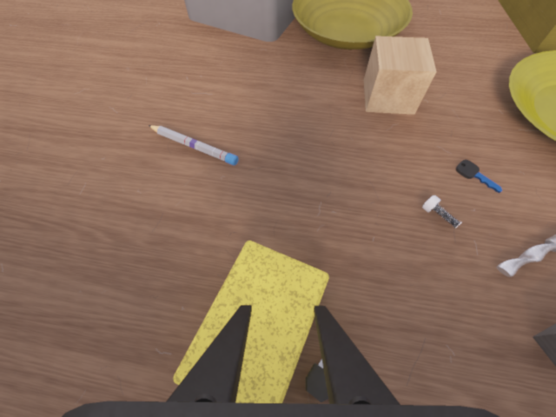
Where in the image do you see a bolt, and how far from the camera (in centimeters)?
[435,208], 26.4 centimeters

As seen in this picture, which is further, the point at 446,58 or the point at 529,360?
the point at 446,58

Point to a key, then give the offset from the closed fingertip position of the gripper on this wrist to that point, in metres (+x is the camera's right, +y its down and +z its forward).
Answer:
(473, 172), offset (0.187, -0.081, 0.153)

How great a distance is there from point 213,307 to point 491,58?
44.3cm

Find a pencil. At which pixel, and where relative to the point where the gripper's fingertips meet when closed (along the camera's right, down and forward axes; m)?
(196, 144), offset (-0.085, -0.111, 0.168)

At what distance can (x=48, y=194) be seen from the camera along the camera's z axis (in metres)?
0.288

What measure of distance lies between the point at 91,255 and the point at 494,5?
2.010 feet

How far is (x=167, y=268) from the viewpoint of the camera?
25.0 centimetres

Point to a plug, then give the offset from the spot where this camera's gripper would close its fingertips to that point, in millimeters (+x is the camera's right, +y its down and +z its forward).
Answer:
(316, 382), offset (24, 72, 64)

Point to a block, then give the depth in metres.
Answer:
[398,75], 0.292 metres

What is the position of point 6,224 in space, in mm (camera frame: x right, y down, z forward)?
(-250, 15, 273)

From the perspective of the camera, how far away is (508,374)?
0.209 metres

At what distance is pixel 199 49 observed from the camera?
1.294 ft

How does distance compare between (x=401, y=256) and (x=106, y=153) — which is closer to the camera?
(x=401, y=256)

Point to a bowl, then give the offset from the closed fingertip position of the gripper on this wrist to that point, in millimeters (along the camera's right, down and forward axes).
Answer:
(352, 20), offset (102, -309, 280)

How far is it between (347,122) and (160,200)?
213 mm

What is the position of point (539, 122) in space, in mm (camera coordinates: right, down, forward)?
(275, -91, 312)

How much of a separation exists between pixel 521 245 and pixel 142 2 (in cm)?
57.7

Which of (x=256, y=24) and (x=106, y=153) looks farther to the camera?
(x=256, y=24)

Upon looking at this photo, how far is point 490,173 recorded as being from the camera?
0.959ft

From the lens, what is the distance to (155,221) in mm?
272

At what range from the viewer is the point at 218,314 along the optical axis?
19.4 centimetres

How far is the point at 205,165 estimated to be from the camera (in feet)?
0.991
